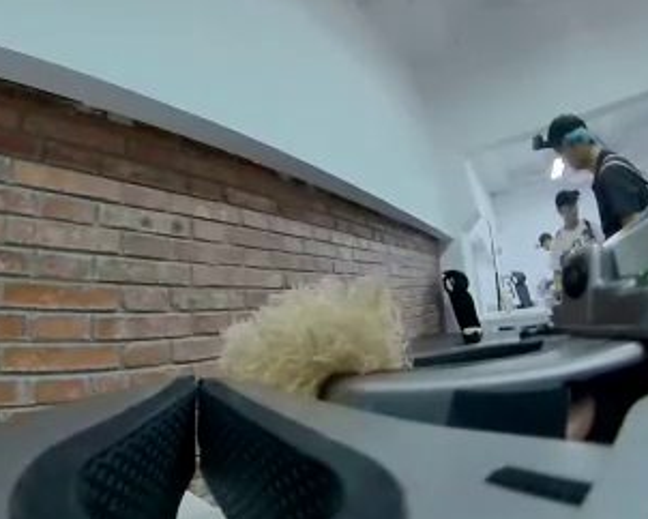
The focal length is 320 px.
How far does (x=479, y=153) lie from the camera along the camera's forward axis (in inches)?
115.25

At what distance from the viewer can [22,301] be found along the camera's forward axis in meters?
0.405

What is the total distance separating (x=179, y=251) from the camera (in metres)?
0.725

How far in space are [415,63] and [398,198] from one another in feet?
7.507

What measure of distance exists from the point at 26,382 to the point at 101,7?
31.65 inches

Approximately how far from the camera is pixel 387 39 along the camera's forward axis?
263.9 cm

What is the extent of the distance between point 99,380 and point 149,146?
1.834 feet

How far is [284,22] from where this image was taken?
1121 mm

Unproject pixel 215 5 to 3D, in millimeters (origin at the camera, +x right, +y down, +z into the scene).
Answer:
(-269, -780, 782)

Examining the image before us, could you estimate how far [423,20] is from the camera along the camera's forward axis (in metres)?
2.654

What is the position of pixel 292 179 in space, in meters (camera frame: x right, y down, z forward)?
(-0.106, -0.296, 1.195)

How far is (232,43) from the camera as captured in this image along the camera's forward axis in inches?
32.20

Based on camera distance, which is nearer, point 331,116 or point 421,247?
point 331,116

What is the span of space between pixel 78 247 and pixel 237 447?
614mm

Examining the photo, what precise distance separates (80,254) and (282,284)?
64.7cm

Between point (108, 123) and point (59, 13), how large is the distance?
0.270 m

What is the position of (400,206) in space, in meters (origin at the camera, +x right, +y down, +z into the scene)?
(0.397, -0.263, 1.750)

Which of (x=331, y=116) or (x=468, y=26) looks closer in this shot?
(x=331, y=116)

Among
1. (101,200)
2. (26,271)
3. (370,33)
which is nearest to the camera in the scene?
(26,271)

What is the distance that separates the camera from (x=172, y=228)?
28.16 inches

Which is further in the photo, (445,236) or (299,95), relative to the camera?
(445,236)

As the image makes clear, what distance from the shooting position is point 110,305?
1.830 ft

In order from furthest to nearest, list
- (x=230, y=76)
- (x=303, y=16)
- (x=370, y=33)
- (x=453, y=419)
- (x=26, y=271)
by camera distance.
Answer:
(x=370, y=33) > (x=303, y=16) > (x=230, y=76) > (x=26, y=271) > (x=453, y=419)
